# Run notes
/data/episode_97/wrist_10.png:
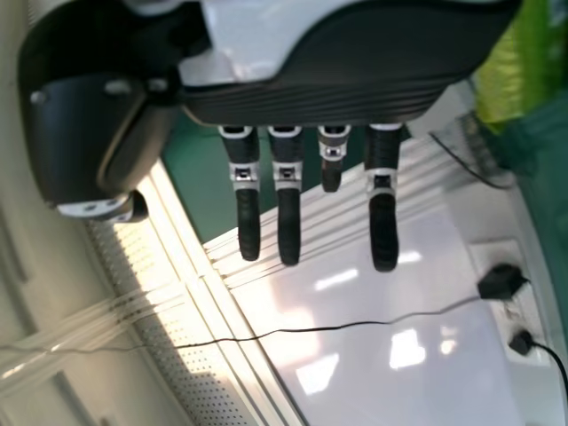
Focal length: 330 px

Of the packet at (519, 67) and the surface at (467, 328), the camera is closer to the packet at (519, 67).
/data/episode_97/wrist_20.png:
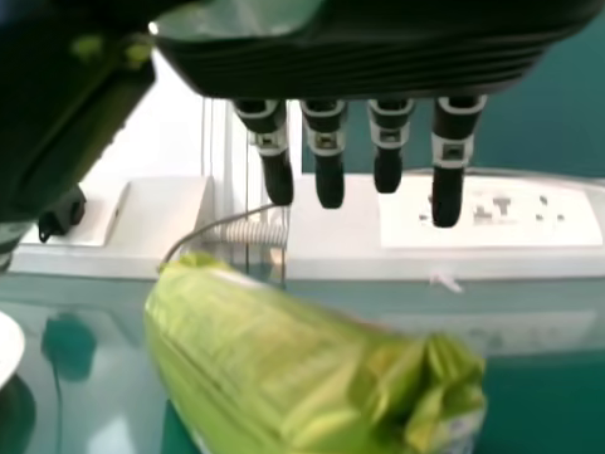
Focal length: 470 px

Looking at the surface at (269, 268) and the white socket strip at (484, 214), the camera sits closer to the white socket strip at (484, 214).
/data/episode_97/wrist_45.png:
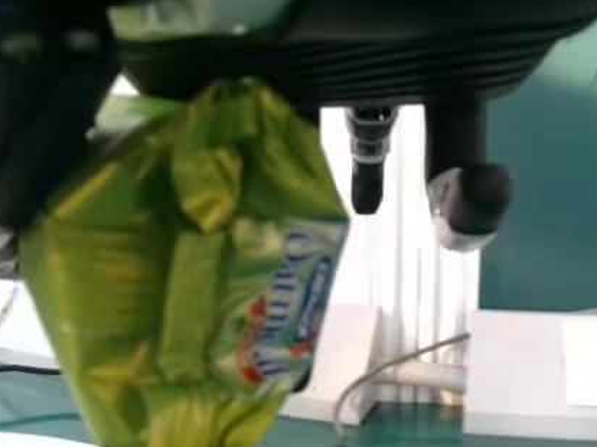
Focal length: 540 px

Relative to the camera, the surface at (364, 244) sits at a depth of 61 centimetres.
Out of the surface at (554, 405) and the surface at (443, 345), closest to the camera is the surface at (554, 405).
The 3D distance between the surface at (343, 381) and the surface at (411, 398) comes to 9 centimetres.
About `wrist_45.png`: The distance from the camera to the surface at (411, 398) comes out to 54 centimetres.
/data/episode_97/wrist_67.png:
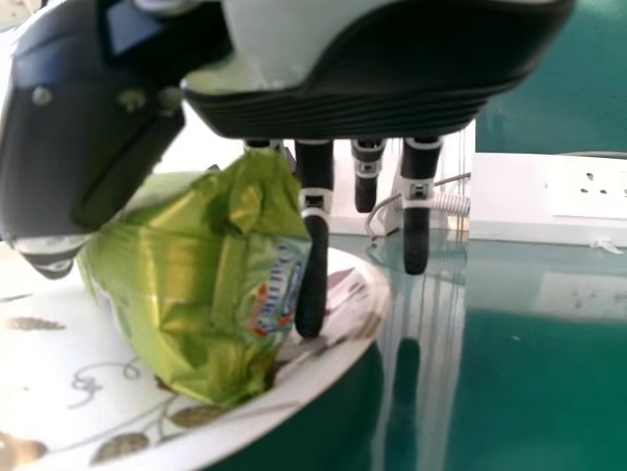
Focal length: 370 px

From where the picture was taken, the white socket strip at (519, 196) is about 40 centimetres away.
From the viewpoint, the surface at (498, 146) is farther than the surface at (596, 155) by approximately 7 centimetres.
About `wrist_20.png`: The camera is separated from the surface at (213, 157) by 56 centimetres.
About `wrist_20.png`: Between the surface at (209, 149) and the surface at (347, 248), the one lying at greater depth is the surface at (209, 149).
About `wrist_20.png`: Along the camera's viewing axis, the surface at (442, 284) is 41 centimetres out.
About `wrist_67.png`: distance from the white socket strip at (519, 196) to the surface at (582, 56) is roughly 24 centimetres
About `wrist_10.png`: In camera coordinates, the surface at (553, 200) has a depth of 38 centimetres.
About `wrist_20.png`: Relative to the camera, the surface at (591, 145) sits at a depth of 49 centimetres.
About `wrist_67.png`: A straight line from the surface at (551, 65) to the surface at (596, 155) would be 14 centimetres long.
